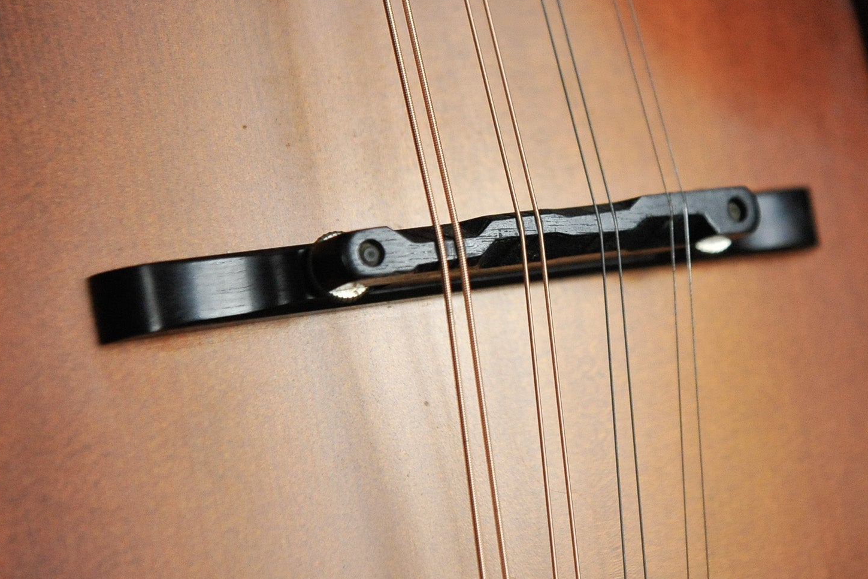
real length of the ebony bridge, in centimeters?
10.1 cm
